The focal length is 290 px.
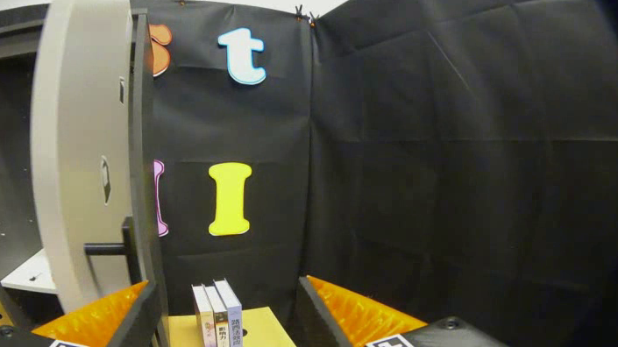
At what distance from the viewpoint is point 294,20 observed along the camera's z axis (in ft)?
3.53

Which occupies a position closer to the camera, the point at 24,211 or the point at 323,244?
the point at 24,211

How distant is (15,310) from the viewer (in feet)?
0.97

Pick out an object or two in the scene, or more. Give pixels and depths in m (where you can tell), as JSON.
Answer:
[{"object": "white shelf", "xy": [35, 273], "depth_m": 0.348}, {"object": "dark bar handle", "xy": [111, 249]}, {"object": "dark shoe cabinet", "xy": [1, 168], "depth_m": 0.348}]

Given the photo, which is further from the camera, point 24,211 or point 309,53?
point 309,53

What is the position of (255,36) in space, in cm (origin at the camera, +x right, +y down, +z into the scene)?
(-18.0, -62.2, 100.5)

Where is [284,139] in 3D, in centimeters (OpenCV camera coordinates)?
(-9.0, -14.6, 107.8)

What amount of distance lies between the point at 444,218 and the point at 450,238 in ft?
0.22

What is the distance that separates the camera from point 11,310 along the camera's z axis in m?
0.28

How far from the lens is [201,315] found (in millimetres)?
525

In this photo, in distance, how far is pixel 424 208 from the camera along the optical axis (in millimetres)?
785

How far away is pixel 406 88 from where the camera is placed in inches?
32.16

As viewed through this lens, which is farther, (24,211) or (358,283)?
(358,283)

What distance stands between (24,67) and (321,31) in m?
1.09

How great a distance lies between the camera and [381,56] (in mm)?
868

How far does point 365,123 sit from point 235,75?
0.50 metres

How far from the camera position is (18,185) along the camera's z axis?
0.42 metres

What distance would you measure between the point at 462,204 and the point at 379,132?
37.6cm
